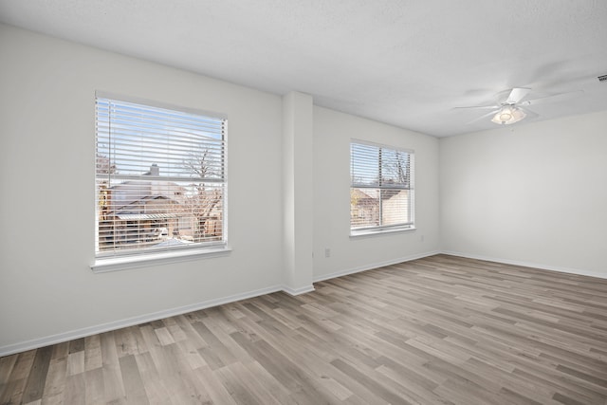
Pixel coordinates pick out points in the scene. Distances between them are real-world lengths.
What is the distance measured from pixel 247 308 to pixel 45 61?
9.82 feet

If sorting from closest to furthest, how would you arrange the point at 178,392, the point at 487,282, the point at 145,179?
1. the point at 178,392
2. the point at 145,179
3. the point at 487,282

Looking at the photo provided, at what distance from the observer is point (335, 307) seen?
331 centimetres

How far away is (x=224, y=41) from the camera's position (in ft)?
8.43

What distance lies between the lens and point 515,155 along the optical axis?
5.45 meters

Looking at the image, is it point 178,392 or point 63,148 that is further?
point 63,148

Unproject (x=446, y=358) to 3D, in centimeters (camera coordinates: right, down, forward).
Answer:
(112, 122, 224)

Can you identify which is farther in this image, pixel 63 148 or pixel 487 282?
pixel 487 282

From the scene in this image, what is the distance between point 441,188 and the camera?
662 cm

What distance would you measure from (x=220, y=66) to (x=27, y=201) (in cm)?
212

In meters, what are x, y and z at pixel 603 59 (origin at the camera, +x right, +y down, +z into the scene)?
(2.98, -1.42, 2.85)

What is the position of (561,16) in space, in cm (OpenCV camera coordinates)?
(197, -143, 220)

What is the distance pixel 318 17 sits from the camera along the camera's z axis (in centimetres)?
223

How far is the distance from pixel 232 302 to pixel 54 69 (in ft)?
9.42

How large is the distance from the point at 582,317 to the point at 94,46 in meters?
5.57

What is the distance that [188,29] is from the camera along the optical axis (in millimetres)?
2398

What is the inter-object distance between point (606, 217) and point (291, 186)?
5027 mm

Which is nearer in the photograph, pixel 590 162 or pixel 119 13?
pixel 119 13

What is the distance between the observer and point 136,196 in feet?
9.57

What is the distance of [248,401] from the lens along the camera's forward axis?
1.78m

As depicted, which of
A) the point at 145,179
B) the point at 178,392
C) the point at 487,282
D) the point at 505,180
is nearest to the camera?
the point at 178,392

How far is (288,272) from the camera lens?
3.86 meters

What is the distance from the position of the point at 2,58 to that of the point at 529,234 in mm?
7441
